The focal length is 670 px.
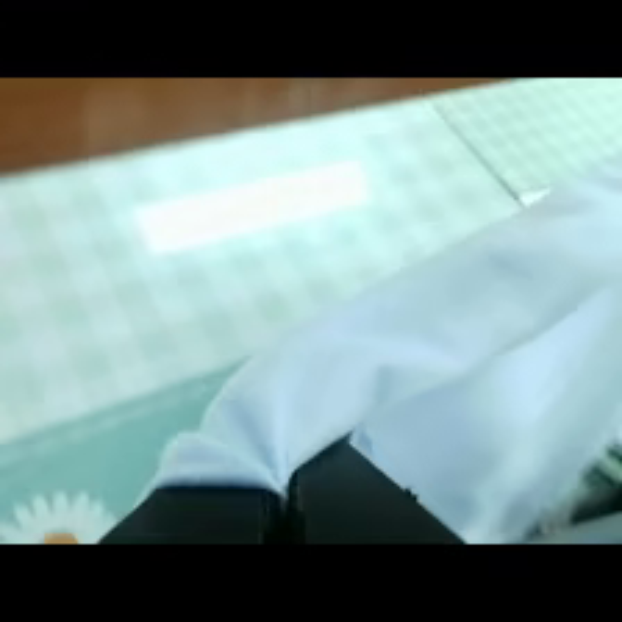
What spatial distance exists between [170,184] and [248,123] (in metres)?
0.179

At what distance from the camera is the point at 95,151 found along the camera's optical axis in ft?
3.016

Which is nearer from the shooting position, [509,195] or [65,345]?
[65,345]

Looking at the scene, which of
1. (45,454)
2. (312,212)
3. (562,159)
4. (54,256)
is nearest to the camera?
(45,454)

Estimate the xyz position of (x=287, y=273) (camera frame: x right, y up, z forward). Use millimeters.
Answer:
(-3, 63, 874)

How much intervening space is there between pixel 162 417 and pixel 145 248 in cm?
23.8

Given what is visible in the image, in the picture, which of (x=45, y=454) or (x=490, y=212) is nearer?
(x=45, y=454)

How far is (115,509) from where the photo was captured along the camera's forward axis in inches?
25.95

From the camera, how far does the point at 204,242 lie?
2.867ft

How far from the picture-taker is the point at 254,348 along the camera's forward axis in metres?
0.800

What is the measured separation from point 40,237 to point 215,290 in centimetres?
22.5

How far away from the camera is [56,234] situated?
0.832 m

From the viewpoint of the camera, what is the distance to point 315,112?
1.062 m

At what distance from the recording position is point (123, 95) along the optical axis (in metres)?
0.989

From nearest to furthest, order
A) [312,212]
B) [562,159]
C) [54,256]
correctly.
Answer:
[54,256]
[312,212]
[562,159]

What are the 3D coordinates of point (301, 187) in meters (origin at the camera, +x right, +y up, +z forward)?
(0.017, 0.195, 0.969)

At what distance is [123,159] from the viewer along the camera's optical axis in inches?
36.39

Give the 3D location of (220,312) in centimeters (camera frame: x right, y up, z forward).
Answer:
(-8.4, 1.2, 82.0)

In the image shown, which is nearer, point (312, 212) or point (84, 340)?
point (84, 340)

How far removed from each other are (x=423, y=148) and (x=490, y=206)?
0.146 m

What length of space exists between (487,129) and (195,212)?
550mm

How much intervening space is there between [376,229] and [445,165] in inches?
8.04

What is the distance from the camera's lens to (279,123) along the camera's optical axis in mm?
1033
